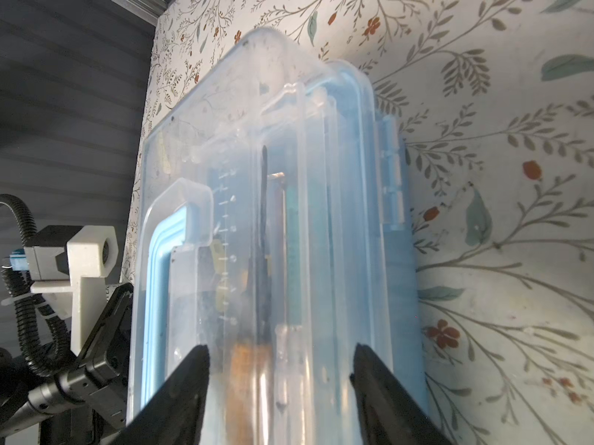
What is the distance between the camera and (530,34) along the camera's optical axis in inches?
5.45

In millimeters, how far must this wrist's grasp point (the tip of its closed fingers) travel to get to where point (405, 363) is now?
90

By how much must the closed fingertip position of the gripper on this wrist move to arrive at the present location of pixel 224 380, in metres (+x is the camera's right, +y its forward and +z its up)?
(-0.024, 0.010, -0.014)

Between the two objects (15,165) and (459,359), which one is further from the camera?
(15,165)

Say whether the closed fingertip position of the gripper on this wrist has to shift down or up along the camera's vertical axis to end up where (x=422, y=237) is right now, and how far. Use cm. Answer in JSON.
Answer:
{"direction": "up", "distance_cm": 3.9}

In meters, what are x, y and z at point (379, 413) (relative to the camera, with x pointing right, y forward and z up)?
(0.023, 0.073, -0.051)

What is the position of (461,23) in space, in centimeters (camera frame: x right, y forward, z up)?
(10.2, 16.0, 11.7)

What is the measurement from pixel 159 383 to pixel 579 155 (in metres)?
0.238

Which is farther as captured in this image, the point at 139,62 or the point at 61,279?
the point at 139,62

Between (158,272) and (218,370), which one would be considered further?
(158,272)

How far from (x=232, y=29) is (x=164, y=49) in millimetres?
289

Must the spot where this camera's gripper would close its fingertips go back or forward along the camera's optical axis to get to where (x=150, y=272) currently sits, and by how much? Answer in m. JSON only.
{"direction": "forward", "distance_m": 0.049}

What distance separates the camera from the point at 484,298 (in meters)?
0.144

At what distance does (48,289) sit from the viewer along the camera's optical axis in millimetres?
172

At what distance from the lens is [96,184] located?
23.23 inches

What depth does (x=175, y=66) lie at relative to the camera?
476mm

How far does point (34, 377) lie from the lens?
0.632ft

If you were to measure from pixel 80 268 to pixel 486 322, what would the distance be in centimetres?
26.3

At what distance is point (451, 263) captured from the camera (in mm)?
155

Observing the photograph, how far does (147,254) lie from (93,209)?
615mm

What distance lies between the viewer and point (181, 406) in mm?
68

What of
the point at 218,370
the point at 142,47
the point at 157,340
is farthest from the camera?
the point at 142,47

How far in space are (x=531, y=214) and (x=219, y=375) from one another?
6.63 inches

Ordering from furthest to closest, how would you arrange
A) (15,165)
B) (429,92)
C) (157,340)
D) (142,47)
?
(142,47) → (15,165) → (429,92) → (157,340)

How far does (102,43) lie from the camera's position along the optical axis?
21.49 inches

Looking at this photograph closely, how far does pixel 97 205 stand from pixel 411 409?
759 millimetres

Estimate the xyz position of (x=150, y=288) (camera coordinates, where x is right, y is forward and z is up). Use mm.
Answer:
(-87, 144, -37)
